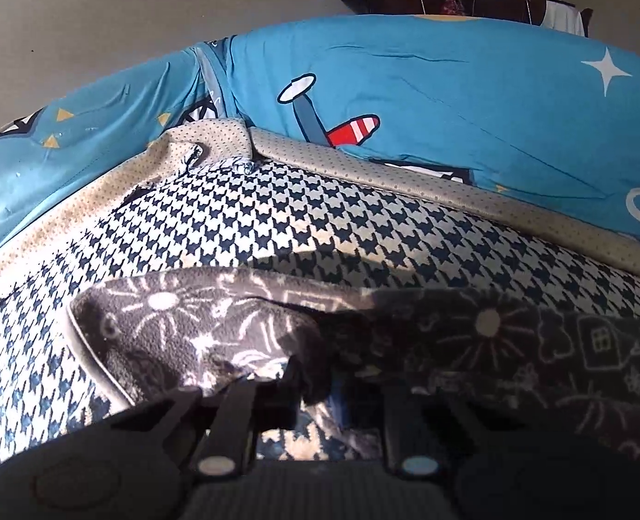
Could you estimate how far point (110,255) is from the camera? Round it. 29 centimeters
I'm trying to tell which is farther from the camera, point (141,219) or the blue sheet near (449,81). point (141,219)
is the camera less than 40 centimeters away from the houndstooth cloth near (264,215) yes
Which lies at the greater depth: point (120,181) or point (557,228)? point (120,181)
how far away is point (532,161) from the camera in this shot
Round it. 26 centimeters
Camera distance of point (455,52)? Round it. 27 centimeters
